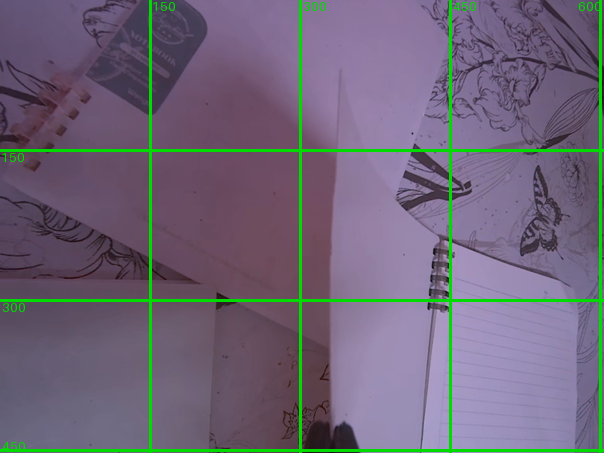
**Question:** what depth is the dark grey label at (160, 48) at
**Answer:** ~19.6 cm

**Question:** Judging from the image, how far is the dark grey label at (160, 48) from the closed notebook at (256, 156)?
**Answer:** ~7.0 cm

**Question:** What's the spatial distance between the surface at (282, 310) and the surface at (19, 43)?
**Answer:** ~17.3 cm

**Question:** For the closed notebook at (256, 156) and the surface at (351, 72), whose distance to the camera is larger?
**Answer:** the surface at (351, 72)

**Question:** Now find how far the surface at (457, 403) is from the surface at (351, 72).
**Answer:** ~23.8 cm

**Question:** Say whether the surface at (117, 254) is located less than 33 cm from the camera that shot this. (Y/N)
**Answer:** Y

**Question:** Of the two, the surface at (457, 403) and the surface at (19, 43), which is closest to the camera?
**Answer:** the surface at (19, 43)

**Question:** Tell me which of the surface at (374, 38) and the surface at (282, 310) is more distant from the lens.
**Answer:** the surface at (374, 38)

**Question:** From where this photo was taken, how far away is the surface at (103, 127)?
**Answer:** ~17.9 cm

